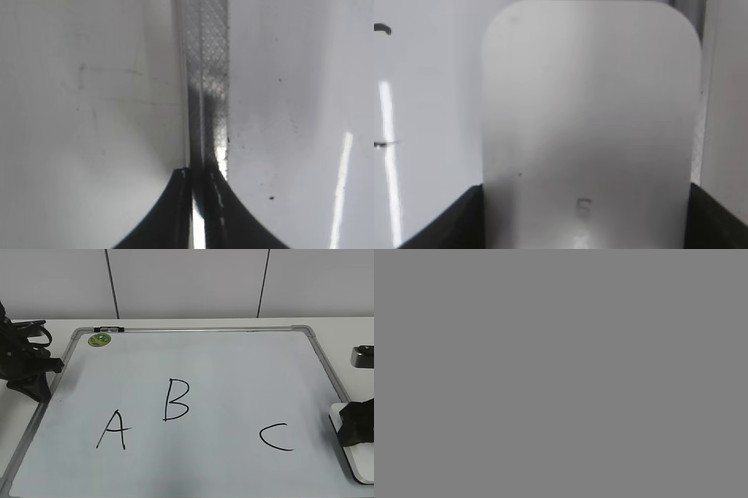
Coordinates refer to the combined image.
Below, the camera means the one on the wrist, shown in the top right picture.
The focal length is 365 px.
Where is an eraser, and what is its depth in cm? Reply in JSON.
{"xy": [588, 168], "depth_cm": 10.3}
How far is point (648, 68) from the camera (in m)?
0.10
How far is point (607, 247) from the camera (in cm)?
10.6
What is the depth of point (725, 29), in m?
0.15
